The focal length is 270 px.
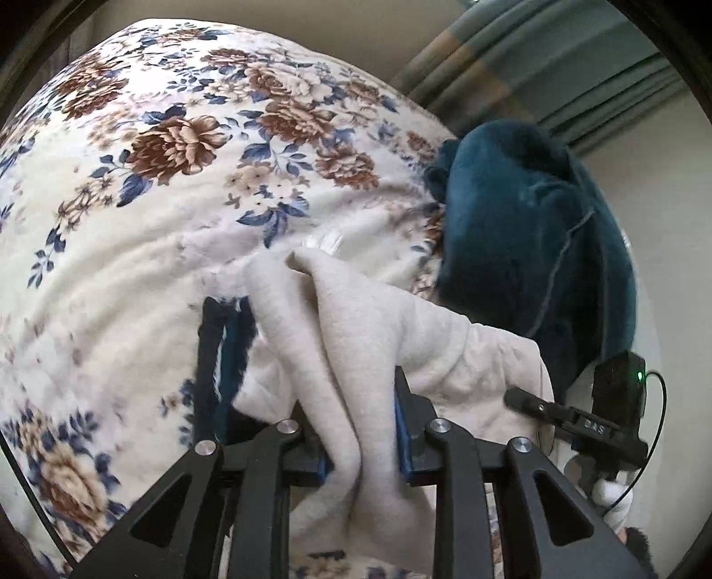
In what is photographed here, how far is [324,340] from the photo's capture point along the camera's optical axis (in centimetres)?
9.3

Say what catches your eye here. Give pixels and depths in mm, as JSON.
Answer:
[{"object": "floral blanket", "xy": [134, 223], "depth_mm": 241}, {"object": "dark teal plush blanket", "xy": [525, 223], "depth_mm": 446}, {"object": "small cream fleece garment", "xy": [356, 339], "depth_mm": 92}]

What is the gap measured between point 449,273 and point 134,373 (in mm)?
483

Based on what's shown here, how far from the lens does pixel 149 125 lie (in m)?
0.27

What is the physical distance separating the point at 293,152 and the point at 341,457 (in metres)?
0.46

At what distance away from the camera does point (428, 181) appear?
1.929 ft

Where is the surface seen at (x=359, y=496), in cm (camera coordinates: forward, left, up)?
(7.6, -0.3, -6.7)

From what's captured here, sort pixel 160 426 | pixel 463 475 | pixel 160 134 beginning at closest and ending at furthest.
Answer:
pixel 463 475 < pixel 160 426 < pixel 160 134

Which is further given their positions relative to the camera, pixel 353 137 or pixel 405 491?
pixel 353 137

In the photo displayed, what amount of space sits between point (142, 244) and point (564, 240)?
75.7 cm

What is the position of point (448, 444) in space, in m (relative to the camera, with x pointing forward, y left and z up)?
(0.065, -0.027, -0.040)

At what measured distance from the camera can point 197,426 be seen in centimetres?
22.2

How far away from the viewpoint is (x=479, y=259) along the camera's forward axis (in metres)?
0.42

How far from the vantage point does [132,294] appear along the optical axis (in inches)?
8.86

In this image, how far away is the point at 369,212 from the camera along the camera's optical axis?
0.45 meters

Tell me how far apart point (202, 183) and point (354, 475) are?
14.83 inches

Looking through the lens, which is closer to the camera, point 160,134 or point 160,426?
point 160,426

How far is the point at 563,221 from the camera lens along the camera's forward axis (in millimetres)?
464
